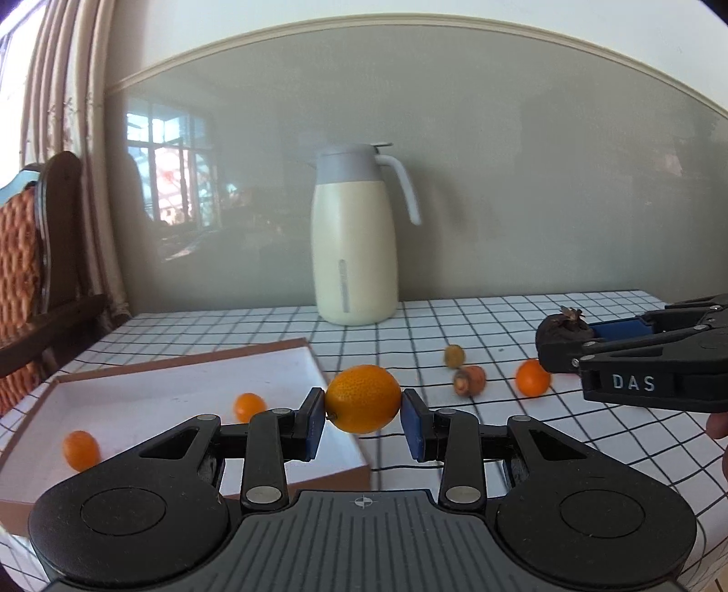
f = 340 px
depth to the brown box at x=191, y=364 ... 351 millimeters
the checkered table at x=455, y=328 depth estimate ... 505 millimeters
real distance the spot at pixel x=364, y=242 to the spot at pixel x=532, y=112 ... 450 millimeters
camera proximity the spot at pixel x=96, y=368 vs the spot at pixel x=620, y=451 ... The spot at pixel x=620, y=451
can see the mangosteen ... Yes
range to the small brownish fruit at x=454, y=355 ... 386 millimeters
